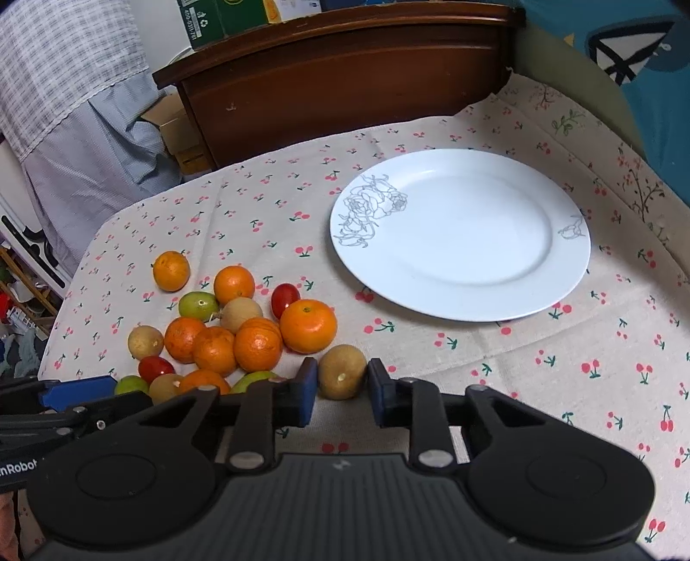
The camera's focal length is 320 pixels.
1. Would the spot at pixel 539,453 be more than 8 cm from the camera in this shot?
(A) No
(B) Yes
(A)
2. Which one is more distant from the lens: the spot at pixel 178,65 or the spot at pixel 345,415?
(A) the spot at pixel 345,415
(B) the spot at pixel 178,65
(B)
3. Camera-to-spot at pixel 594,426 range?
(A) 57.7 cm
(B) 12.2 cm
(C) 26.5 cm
(B)
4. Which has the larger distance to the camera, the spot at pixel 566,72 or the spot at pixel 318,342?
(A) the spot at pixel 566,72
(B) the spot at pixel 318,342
(A)
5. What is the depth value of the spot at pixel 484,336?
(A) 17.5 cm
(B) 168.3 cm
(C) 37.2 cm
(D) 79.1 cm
(A)
